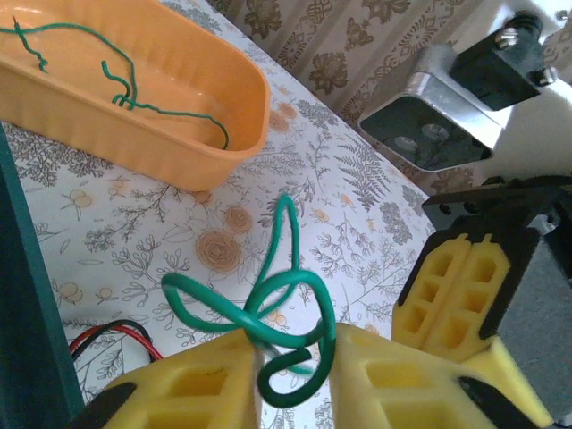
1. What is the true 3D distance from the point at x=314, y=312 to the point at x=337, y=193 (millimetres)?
It's about 168 millimetres.
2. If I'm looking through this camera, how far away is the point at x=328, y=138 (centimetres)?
Depth: 48.3 centimetres.
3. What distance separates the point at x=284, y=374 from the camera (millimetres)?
The point at x=284, y=374 sits about 252 millimetres away.
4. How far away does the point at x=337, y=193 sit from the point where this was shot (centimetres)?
It's 42.1 centimetres away.
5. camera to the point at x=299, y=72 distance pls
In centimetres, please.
58.7 centimetres from the camera.
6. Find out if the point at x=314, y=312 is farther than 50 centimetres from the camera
No.
